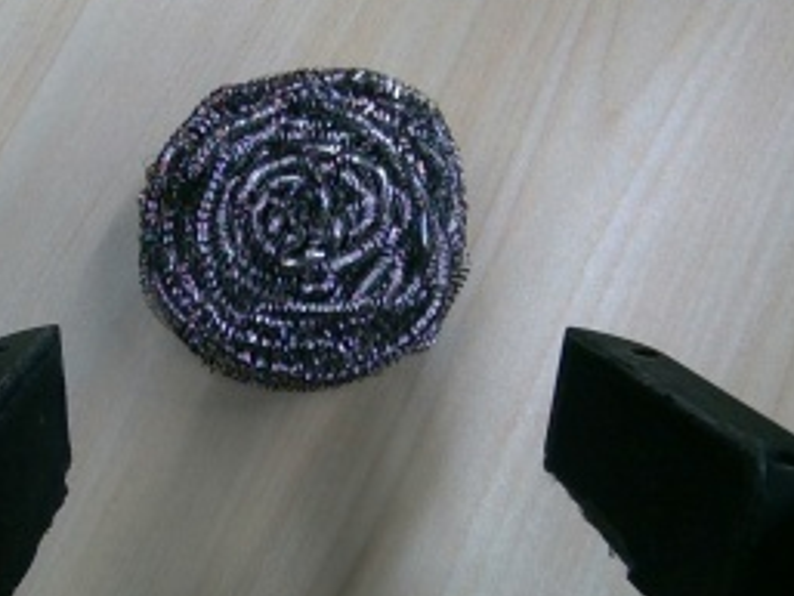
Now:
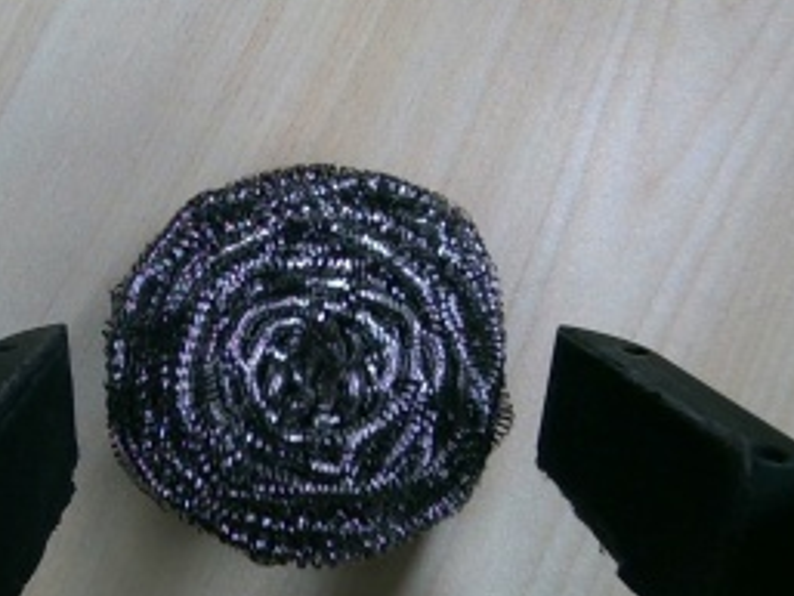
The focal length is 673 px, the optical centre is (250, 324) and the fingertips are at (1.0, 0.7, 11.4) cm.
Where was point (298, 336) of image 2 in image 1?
[295, 189]
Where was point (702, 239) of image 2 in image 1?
[655, 167]
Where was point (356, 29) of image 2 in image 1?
out of view
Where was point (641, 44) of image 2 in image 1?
[602, 3]
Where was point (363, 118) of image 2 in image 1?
[361, 59]
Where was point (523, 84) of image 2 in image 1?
[500, 34]
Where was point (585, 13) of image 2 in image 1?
out of view
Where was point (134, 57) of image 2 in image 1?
[170, 7]
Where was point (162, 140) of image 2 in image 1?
[191, 75]
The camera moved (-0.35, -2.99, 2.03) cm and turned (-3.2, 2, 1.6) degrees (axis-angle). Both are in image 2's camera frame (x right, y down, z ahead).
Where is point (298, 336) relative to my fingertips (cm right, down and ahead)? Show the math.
Match in image 1: (295, 189)
Lens distortion: small
Without the rotation = (295, 189) rotated by (3.2, -2, -1.6) degrees = (268, 149)
Parallax in y = 149 - 336 = -187 px
Pixels from centre = 149 - 324 = -175 px
Depth = (focal length * move down - pixels from centre * move ahead) / parallax = (673 * (-2.99) - (-175) * 2.03) / (-187) = (-2012.27 - (-355.25)) / (-187) = -1657.02 / (-187) = 8.9 cm
Right of the camera = (x - centre x) * depth / focal length = (298 - 250) * 8.9 / 673 = 0.6 cm
Down from the camera = (y - centre y) * depth / focal length = (336 - 324) * 8.9 / 673 = 0.2 cm
From the fingertips = (right, down, depth) - fingertips = (0.6, 0.2, 8.9) - (1.0, 0.7, 11.4) = (-0.4, -0.5, -2.5) cm
If I closed now, would that point be between the fingertips? maybe
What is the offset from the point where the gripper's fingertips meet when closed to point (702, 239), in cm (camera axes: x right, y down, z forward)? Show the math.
Match in image 1: (655, 167)
Lens distortion: small
Without the rotation = (655, 167) rotated by (3.2, -2, -1.6) degrees = (624, 119)
Parallax in y = 119 - 239 = -120 px
Pixels from centre = 119 - 324 = -205 px
Depth = (focal length * move down - pixels from centre * move ahead) / parallax = (673 * (-2.99) - (-205) * 2.03) / (-120) = (-2012.27 - (-416.15)) / (-120) = -1596.12 / (-120) = 13.3 cm
Right of the camera = (x - centre x) * depth / focal length = (702 - 250) * 13.3 / 673 = 8.9 cm
Down from the camera = (y - centre y) * depth / focal length = (239 - 324) * 13.3 / 673 = -1.7 cm
From the fingertips = (right, down, depth) - fingertips = (8.9, -1.7, 13.3) - (1.0, 0.7, 11.4) = (7.9, -2.4, 1.9) cm
If I closed now, would that point be between the fingertips? no
